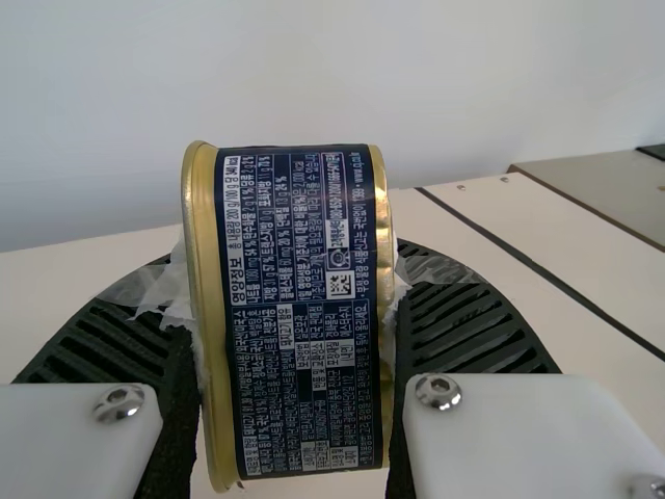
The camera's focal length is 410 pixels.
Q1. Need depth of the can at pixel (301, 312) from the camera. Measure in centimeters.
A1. About 9.6 centimeters.

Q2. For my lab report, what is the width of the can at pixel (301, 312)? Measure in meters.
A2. Just about 0.047 meters.

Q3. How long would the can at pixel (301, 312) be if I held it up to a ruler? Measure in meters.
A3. Somewhere around 0.083 meters.

